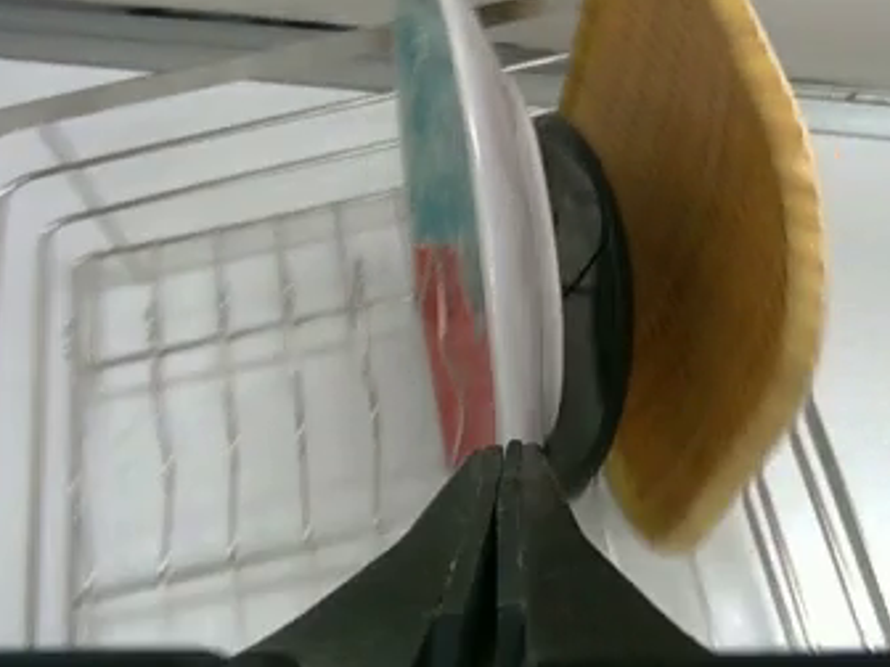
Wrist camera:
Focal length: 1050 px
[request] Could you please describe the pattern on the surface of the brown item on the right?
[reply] Fine, wood-like grain lines
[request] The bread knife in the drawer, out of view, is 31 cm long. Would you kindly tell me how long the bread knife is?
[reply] The bread knife is 31 cm long.
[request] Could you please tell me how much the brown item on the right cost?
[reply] I'm sorry, but the photo can't tell me its price.
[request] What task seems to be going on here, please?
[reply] The gripper seems to be loading dishes into a rack or taking them out of it.
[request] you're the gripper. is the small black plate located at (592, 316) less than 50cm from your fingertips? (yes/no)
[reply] Yes.
